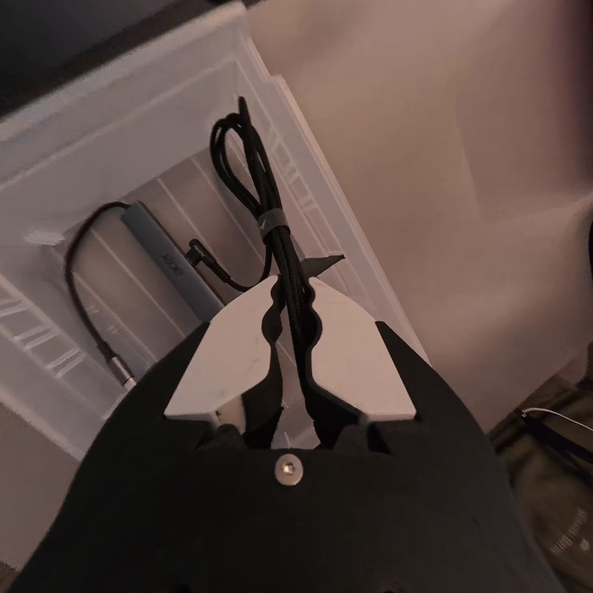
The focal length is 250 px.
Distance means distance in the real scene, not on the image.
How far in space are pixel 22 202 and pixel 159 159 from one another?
0.09m

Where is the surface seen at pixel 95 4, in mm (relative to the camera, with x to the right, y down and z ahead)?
(-148, -214, 182)

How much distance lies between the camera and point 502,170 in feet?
0.99

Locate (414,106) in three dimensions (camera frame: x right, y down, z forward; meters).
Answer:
(0.122, -0.198, 0.259)

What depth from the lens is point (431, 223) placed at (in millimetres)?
290

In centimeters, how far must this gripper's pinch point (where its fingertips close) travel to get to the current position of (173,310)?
14.7

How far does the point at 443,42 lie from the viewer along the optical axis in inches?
10.00

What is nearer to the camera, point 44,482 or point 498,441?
point 44,482

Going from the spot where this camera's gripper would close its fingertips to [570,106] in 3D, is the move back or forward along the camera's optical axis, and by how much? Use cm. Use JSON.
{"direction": "forward", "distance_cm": 16.5}

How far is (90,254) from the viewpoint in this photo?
208 mm

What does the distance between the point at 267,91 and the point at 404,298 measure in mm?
245

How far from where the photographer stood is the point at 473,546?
0.133 feet

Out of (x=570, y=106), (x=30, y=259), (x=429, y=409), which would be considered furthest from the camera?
(x=570, y=106)

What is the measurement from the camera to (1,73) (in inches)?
6.96

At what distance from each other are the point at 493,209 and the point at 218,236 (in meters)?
0.33

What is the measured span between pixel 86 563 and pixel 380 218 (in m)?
0.29

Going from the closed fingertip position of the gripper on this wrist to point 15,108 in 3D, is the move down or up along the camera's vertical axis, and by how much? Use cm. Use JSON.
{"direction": "up", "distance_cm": 12.9}

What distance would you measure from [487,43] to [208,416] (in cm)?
42.9

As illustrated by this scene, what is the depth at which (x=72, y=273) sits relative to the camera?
0.21 meters

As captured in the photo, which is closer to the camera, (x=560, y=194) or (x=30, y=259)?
(x=30, y=259)

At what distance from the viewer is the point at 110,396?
180 millimetres

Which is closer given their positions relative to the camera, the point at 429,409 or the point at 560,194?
the point at 429,409

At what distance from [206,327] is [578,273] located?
0.53 metres

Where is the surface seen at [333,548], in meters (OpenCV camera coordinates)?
(0.006, 0.041, 0.041)

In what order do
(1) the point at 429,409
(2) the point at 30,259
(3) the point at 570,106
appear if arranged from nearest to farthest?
(1) the point at 429,409, (2) the point at 30,259, (3) the point at 570,106

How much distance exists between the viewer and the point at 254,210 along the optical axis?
157 millimetres

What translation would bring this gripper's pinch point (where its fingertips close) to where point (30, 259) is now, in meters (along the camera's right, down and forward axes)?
(-0.199, -0.018, 0.042)
